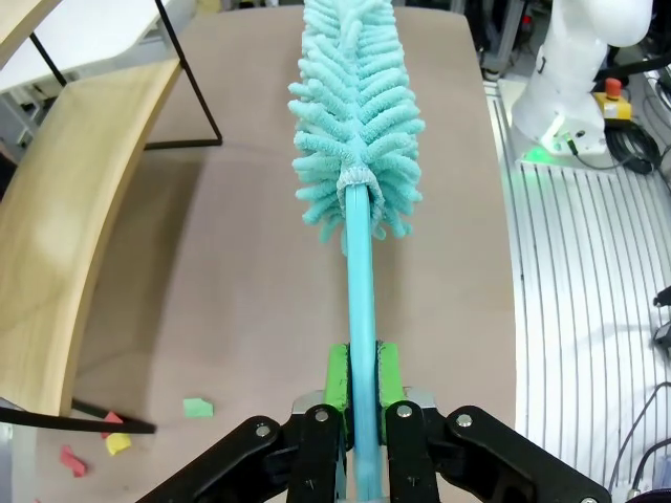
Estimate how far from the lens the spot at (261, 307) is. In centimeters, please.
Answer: 42.1 cm.
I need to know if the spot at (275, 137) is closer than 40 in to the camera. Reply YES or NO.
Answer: YES.
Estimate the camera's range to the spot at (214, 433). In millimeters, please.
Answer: 365 mm.
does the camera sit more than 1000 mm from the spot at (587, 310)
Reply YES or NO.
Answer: NO.
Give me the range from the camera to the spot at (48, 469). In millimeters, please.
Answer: 337 mm.
